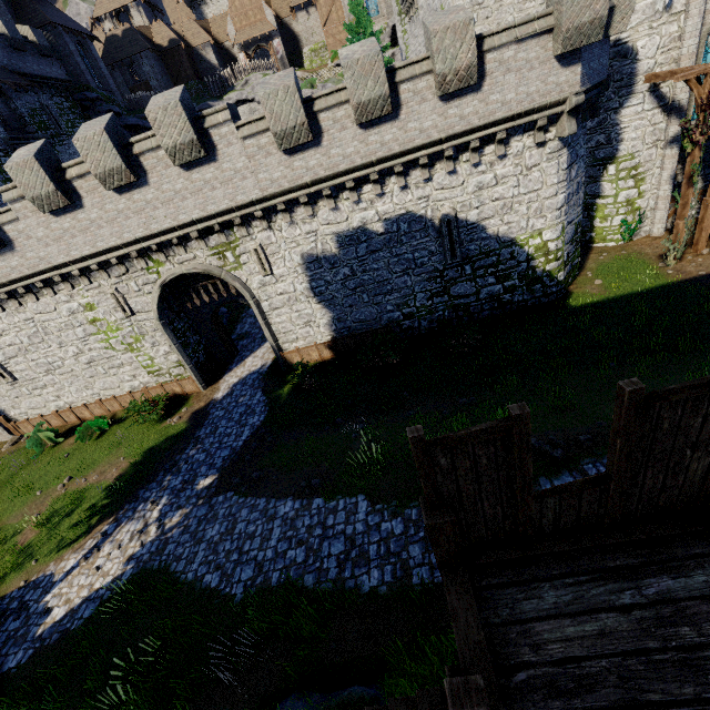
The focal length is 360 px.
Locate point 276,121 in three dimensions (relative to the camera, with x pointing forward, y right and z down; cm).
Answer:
(1260, -278, -829)

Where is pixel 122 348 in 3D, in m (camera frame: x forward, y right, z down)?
(18.78, -12.30, -0.32)

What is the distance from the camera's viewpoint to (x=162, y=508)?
1357 centimetres

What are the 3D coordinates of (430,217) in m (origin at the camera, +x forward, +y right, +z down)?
(15.43, 3.30, -5.95)

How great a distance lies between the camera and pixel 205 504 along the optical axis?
13.1m

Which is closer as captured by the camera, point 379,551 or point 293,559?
point 379,551

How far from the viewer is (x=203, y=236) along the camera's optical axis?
51.5 feet

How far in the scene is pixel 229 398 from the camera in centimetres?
1864

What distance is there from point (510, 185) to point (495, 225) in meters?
1.63

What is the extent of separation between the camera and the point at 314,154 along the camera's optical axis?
44.7ft

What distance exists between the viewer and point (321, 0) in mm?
42938

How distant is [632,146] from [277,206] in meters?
17.7

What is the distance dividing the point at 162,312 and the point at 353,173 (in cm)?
1129

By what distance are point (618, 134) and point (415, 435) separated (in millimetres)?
22245

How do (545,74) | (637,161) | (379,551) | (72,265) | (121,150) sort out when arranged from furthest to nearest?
(637,161) → (72,265) → (121,150) → (545,74) → (379,551)

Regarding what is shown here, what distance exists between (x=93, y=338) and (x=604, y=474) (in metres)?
22.0

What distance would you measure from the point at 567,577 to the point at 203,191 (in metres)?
16.1

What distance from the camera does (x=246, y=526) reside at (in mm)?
11219

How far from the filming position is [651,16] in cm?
1502

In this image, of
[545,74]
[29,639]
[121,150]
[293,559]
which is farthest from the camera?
[121,150]

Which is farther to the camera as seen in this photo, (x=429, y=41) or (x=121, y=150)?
(x=121, y=150)

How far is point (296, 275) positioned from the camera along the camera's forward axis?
16703mm

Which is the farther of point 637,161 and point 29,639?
point 637,161
